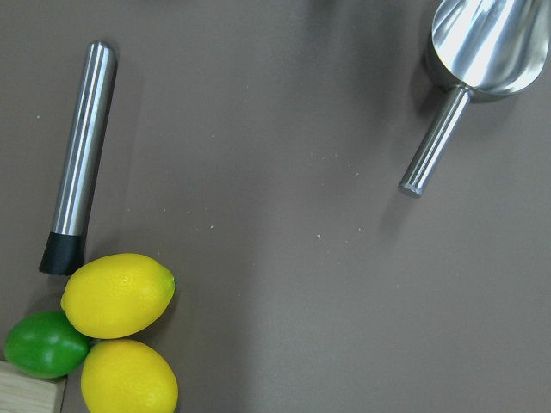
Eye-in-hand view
<question>Estimate depth: the point at 204,15. Roughly is fine.</question>
<answer>36 centimetres</answer>
<question>Less than 70 centimetres between the lens and the point at 157,214? (yes/no)</question>
<answer>yes</answer>
<question>What depth does the camera see the point at 275,346 at? Roughly is fine.</question>
<answer>36 centimetres</answer>
<question>Along the viewing direction, how far away is the point at 14,153? Roughly is fine.</question>
<answer>37 centimetres</answer>
<question>Where along the depth axis is the point at 417,102, counting from the camera? Roughly is fine.</question>
<answer>36 centimetres</answer>
<question>What's the distance to the point at 106,227 from the camera position? Roughly is fine.</question>
<answer>37 centimetres</answer>
<question>how far between the point at 275,346 and the point at 417,102
Roughly is fine.</question>
<answer>25 centimetres</answer>
<question>what depth is the point at 354,261 at
Roughly is fine.</question>
<answer>36 centimetres</answer>
